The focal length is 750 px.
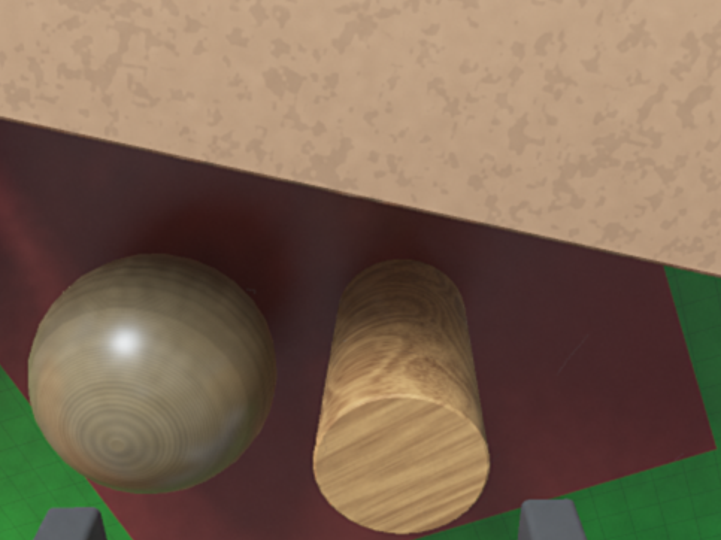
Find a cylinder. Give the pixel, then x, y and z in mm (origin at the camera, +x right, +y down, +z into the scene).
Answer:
(400,403), at (9, 29, 163)

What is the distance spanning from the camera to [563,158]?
126mm

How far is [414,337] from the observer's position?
0.186m

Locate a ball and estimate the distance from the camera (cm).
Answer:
(153, 373), 18.0 cm

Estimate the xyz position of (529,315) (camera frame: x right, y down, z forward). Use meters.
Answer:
(0.053, 0.015, 0.236)

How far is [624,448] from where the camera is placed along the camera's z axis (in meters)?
0.255

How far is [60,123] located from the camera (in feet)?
0.420

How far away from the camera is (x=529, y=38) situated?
119mm

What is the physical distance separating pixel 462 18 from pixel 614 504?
0.210 meters

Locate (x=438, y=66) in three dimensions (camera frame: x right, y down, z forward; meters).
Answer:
(0.012, -0.032, 0.121)

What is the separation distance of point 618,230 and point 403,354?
6.5 centimetres

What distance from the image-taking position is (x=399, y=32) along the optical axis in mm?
119

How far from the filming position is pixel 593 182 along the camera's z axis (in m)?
0.128

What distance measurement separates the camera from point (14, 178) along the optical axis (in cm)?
22.6
